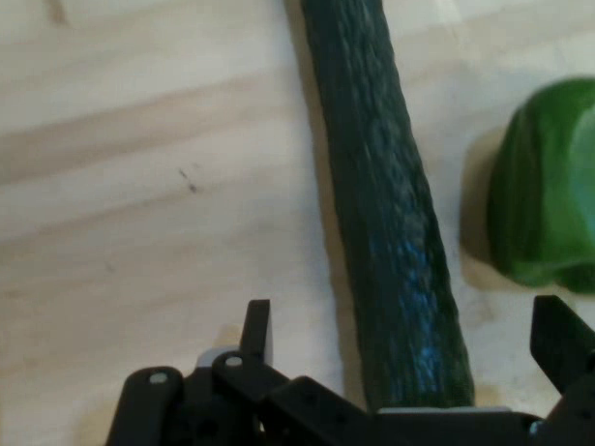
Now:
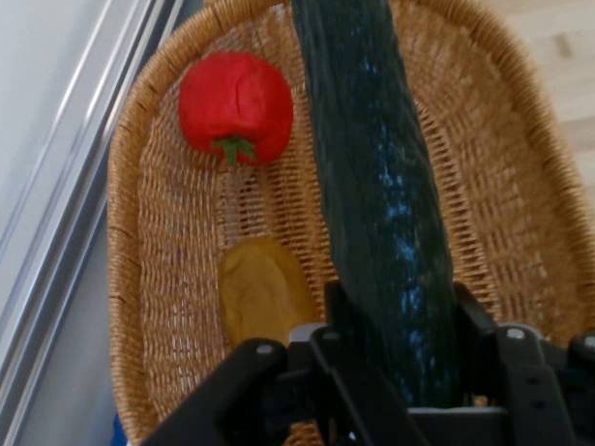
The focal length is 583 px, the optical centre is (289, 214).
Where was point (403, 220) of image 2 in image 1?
moved
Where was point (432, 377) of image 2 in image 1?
moved
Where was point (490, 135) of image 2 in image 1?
out of view
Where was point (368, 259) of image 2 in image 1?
moved
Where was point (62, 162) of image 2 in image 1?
out of view
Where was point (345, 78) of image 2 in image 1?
moved
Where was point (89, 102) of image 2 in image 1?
out of view
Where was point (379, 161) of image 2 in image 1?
moved
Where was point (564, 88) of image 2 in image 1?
[45, 75]
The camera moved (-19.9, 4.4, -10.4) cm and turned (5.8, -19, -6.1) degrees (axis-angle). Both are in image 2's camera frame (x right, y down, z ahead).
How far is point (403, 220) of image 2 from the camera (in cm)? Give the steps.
In image 1: it moved, so can't triangulate
Depth by eye: about 15.2 cm
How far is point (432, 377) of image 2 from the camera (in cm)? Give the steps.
In image 1: it moved, so can't triangulate
Depth by eye: about 14.3 cm
